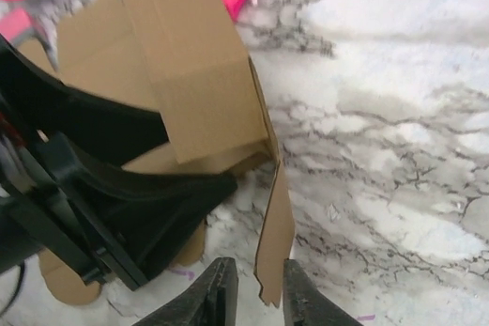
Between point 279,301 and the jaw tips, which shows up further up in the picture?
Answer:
the jaw tips
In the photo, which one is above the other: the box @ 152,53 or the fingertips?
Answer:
the box @ 152,53
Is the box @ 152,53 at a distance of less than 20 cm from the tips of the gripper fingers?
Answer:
yep
